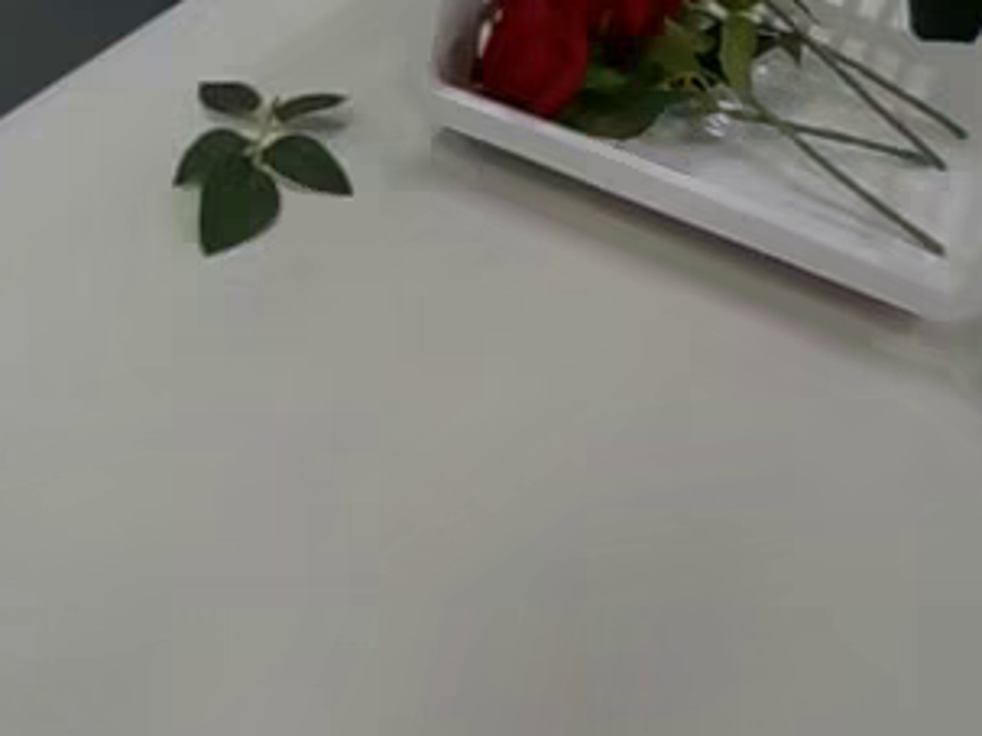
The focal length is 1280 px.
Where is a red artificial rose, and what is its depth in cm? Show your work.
Pixel: (536, 50)
Opposite edges: (494, 29), (589, 62)
Span in the image = sqrt((589 - 494)**2 + (62 - 29)**2) = 101 px
Actual span ~ 6.1 cm
Depth = focal length * actual span / span in the image = 1280 * 6.1 / 101 = 77.3 cm
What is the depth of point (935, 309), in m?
0.688
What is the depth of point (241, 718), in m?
0.472
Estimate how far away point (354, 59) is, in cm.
81.8
